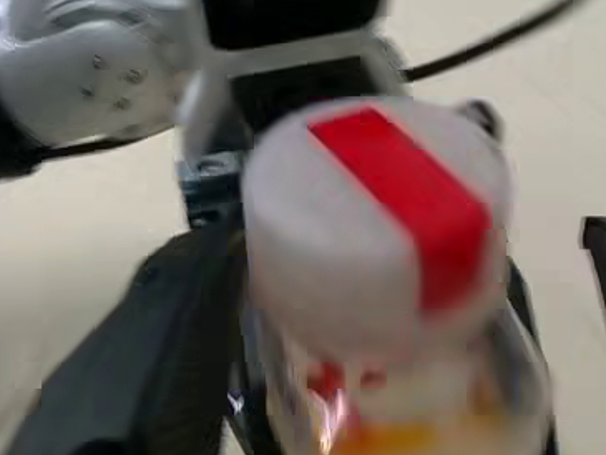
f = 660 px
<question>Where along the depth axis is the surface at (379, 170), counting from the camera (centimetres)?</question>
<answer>It's roughly 9.7 centimetres from the lens.</answer>
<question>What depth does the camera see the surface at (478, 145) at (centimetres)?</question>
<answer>About 10.2 centimetres from the camera.</answer>
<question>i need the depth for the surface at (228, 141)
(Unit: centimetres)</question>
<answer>17.2 centimetres from the camera.</answer>
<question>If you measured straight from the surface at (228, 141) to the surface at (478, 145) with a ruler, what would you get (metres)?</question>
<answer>Best guess: 0.085 metres.</answer>
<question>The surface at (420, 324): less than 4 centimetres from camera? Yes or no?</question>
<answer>no</answer>
